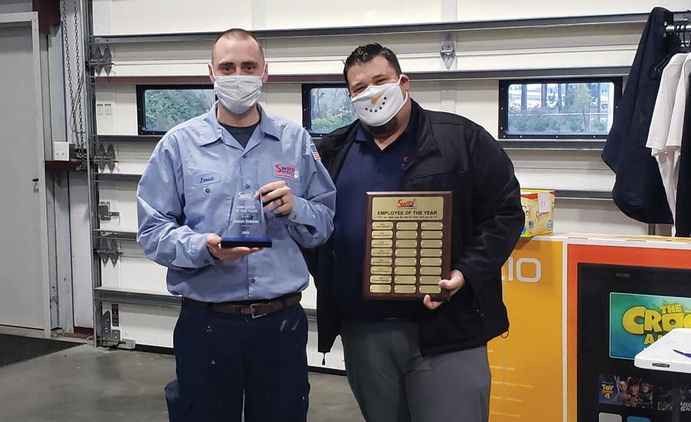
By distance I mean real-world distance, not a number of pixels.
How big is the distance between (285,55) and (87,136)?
176cm

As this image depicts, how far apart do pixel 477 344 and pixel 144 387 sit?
3.24m

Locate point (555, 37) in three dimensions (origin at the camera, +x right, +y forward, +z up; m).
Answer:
(1.27, 4.42, 1.05)

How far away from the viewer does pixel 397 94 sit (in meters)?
2.34

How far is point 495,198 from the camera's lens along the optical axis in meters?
2.32

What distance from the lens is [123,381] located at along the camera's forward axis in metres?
5.02

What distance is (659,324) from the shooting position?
3.03 metres

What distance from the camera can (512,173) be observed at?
7.81ft

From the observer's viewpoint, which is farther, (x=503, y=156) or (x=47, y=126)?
(x=47, y=126)

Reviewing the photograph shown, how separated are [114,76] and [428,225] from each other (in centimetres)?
408

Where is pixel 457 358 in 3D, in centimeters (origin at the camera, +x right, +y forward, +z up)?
(35, 226, -46)

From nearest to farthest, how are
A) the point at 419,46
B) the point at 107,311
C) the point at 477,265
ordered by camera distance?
the point at 477,265 < the point at 419,46 < the point at 107,311

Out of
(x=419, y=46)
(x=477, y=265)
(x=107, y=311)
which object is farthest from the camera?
(x=107, y=311)

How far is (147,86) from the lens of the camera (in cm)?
561

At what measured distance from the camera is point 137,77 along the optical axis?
5.52 metres

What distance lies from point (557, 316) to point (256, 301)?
1.58 meters

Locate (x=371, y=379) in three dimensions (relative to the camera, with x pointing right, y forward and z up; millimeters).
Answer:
(83, 2340, -541)

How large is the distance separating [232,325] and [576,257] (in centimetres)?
169

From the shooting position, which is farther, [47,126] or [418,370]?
[47,126]

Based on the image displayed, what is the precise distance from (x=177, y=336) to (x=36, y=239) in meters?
4.26

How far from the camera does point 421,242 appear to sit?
227cm

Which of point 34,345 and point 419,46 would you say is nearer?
point 419,46

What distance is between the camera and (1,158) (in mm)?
6191
